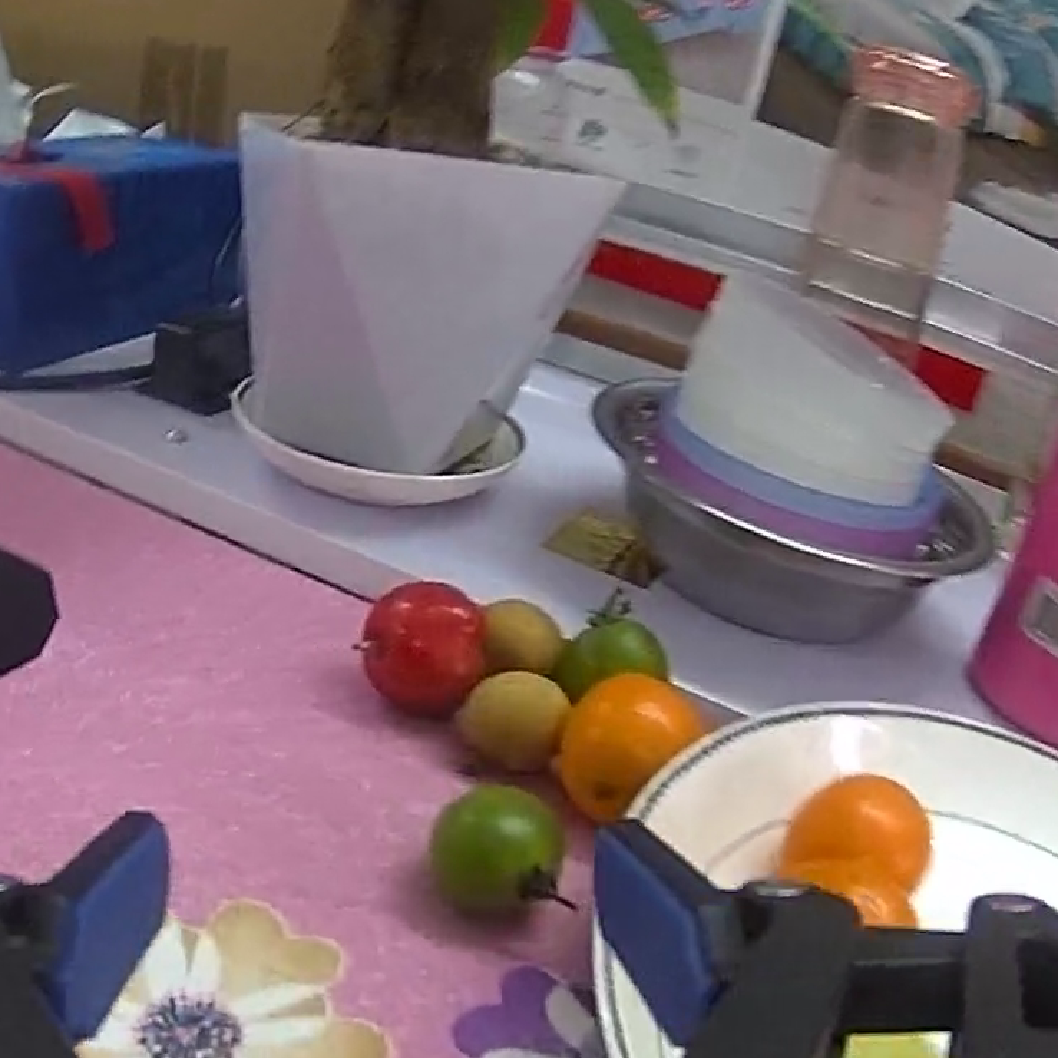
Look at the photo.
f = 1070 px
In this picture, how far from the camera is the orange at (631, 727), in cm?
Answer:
24.7 cm
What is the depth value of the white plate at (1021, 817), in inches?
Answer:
9.9 in
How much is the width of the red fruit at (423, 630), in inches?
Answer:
1.3 in
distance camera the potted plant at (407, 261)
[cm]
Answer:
30.1 cm
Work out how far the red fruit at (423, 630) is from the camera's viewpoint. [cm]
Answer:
27.8 cm
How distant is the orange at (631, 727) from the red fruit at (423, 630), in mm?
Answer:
61 mm
